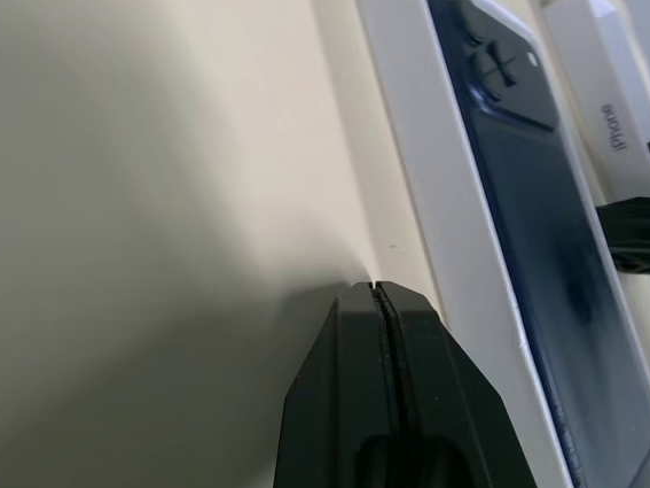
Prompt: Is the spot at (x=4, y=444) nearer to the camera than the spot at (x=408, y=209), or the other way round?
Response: The spot at (x=4, y=444)

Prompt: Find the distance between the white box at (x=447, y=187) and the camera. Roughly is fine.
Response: Roughly 5 inches

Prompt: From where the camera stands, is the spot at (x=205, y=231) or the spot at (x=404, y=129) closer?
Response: The spot at (x=205, y=231)

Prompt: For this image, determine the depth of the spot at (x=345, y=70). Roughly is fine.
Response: Roughly 5 inches

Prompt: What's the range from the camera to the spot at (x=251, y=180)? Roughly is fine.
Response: Roughly 4 inches

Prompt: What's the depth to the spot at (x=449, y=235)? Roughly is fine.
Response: Roughly 5 inches

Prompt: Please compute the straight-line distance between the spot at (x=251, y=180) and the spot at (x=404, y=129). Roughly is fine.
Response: Roughly 2 inches

